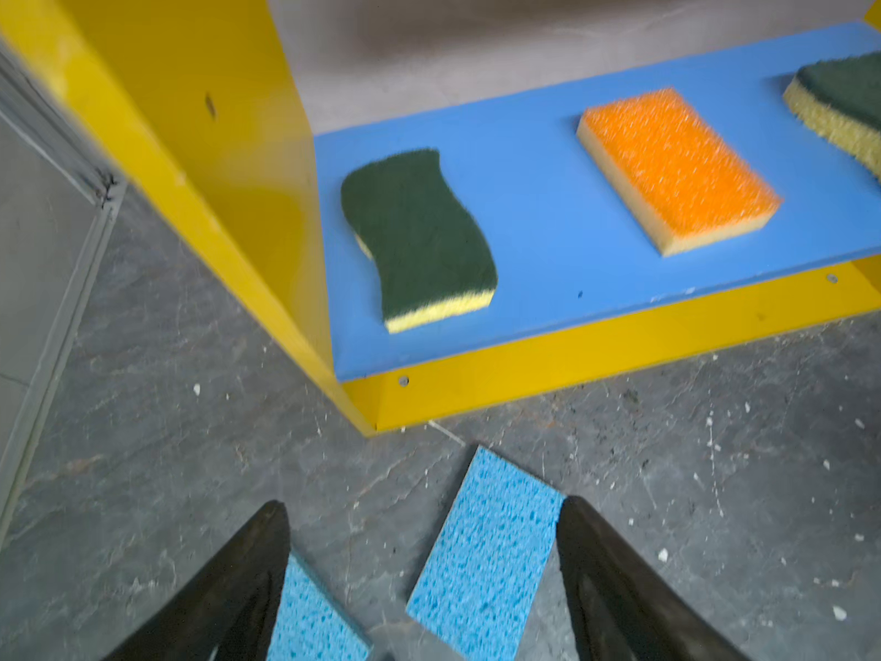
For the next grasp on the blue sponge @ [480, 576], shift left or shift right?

right

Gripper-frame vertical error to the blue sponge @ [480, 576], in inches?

7.6 down

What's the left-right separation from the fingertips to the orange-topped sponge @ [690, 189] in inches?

6.4 right

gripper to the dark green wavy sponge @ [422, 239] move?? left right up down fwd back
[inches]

0.0 left, 1.1 up and 5.9 forward

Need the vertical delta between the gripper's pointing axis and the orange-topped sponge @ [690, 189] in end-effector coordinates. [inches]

2.0 up

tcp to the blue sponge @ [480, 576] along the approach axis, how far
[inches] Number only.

3.9

